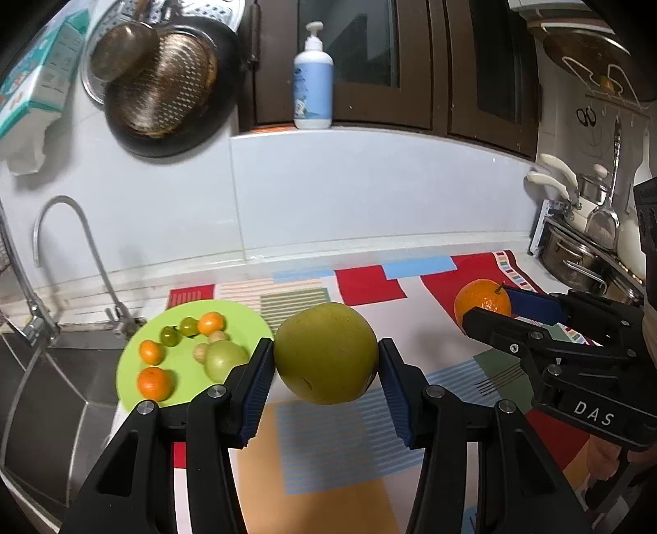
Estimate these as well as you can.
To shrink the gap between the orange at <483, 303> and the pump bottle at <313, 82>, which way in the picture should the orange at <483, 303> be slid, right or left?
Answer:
Left
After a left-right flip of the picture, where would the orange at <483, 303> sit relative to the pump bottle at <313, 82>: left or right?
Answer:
Left
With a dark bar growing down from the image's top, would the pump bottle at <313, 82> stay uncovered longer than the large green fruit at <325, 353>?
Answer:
No
